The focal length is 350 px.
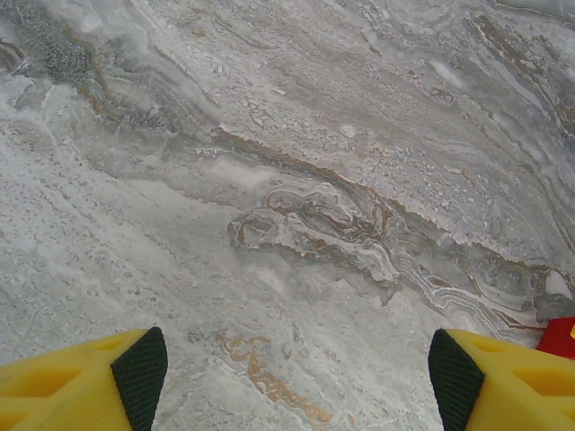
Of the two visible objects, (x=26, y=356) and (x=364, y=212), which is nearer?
(x=26, y=356)

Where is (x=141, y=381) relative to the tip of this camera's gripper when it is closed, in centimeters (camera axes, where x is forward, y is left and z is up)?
(-1.3, 3.6, -0.3)

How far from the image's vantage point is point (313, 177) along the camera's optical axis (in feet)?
0.727

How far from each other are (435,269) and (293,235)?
0.307 ft

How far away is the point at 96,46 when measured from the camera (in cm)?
21.5

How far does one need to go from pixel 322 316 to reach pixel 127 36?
0.211 meters

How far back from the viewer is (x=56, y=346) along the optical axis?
158 millimetres

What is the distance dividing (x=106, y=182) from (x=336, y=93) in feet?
0.526

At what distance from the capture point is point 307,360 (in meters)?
0.184

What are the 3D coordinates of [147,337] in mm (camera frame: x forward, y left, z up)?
(84, 34, -29)

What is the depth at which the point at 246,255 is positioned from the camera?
0.194 metres

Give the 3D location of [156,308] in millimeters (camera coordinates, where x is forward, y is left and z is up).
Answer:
(174, 67, -46)

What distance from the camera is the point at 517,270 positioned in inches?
9.33

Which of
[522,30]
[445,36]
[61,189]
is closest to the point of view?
[61,189]

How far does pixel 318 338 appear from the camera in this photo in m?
0.189

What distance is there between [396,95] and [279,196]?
5.01 inches

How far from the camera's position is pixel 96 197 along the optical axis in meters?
0.185

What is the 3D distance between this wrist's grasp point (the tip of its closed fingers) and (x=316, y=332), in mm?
101

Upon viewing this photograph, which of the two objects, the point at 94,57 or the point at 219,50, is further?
the point at 219,50

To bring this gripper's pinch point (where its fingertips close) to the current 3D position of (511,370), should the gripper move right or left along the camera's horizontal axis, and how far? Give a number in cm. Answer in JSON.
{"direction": "right", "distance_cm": 4.0}

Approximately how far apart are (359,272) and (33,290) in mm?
167

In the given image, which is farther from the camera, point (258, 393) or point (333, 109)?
point (333, 109)

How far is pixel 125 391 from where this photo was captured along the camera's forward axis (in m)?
0.073

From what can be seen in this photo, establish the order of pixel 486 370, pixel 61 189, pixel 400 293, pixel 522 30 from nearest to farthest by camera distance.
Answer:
1. pixel 486 370
2. pixel 61 189
3. pixel 400 293
4. pixel 522 30

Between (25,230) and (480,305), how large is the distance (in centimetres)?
25.9

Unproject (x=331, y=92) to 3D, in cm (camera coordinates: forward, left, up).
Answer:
(24.9, -2.8, 8.7)

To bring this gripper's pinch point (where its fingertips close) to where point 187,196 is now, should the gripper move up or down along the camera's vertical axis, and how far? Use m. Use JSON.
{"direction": "up", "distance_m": 0.046}
